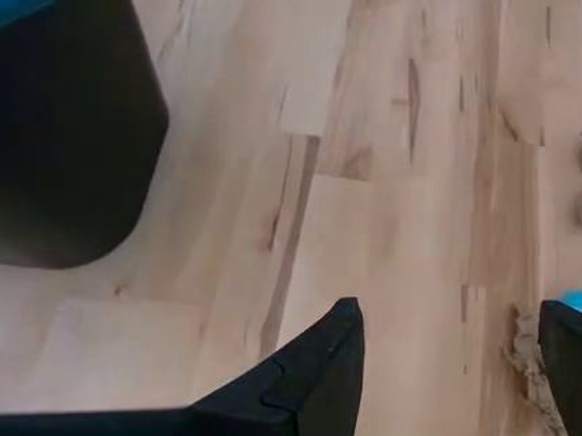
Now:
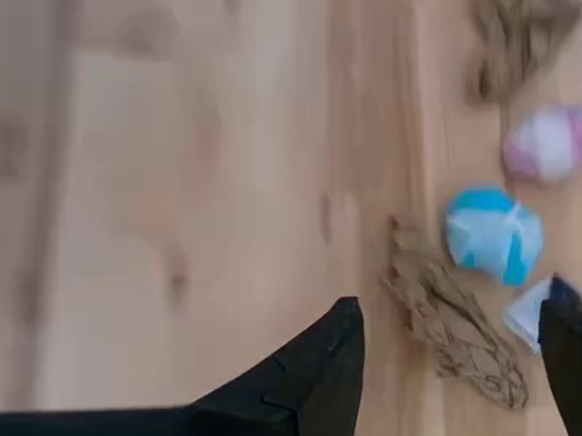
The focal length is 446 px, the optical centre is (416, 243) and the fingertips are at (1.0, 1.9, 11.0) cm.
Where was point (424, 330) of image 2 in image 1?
[536, 396]
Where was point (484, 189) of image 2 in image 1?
out of view
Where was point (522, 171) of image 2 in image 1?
out of view
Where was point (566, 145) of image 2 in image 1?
out of view
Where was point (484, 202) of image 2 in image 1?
out of view
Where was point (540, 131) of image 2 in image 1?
out of view
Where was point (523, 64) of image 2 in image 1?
out of view
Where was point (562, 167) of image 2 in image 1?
out of view
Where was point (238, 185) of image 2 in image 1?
[404, 272]
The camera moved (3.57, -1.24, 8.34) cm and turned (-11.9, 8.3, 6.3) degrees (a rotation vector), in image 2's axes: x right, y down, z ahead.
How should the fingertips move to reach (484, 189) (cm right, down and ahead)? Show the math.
Match in image 1: out of view, so can't triangulate
Depth ≈ 23.7 cm
Right of the camera = (x − centre x) × depth / focal length = (484 − 416) × 23.7 / 446 = 3.6 cm
Down from the camera = (y − centre y) × depth / focal length = (189 − 243) × 23.7 / 446 = -2.9 cm
Offset = (right, down, depth) − fingertips = (3.6, -2.9, 23.7) − (1.0, 1.9, 11.0) = (2.6, -4.8, 12.7) cm
If I closed now, would that point be between the fingertips? no
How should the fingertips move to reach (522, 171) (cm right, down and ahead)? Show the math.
Match in image 1: out of view, so can't triangulate
Depth ≈ 25.5 cm
Right of the camera = (x − centre x) × depth / focal length = (522 − 416) × 25.5 / 446 = 6.1 cm
Down from the camera = (y − centre y) × depth / focal length = (171 − 243) × 25.5 / 446 = -4.1 cm
Offset = (right, down, depth) − fingertips = (6.1, -4.1, 25.5) − (1.0, 1.9, 11.0) = (5.1, -6.0, 14.5) cm
If I closed now, would that point be between the fingertips? no
